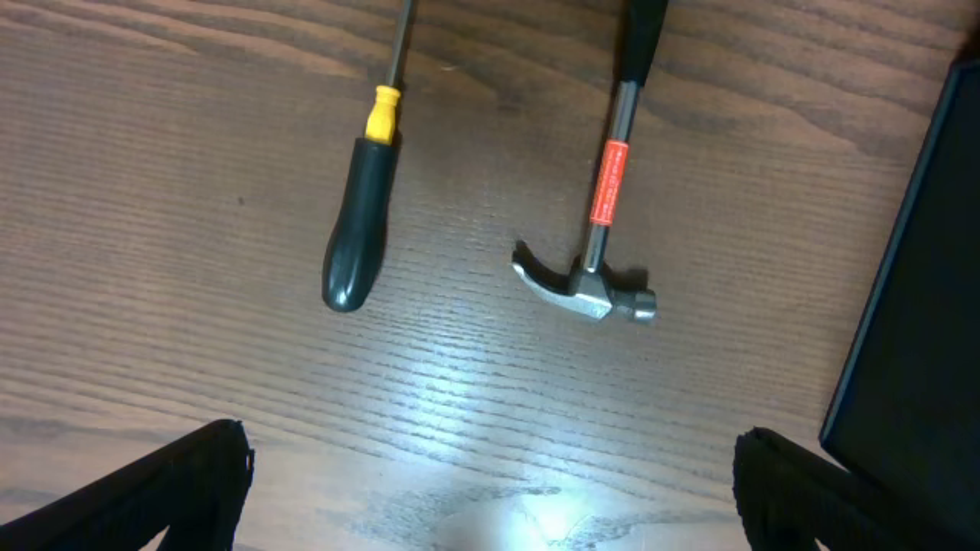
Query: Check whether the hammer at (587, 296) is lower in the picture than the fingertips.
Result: No.
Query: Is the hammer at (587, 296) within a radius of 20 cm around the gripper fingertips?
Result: Yes.
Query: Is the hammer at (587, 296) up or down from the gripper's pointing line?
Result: Down.
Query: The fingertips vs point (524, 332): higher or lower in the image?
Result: Lower.
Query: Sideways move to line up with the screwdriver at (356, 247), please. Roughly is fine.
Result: 6 cm left.
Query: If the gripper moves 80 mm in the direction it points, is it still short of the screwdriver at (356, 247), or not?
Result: Yes.
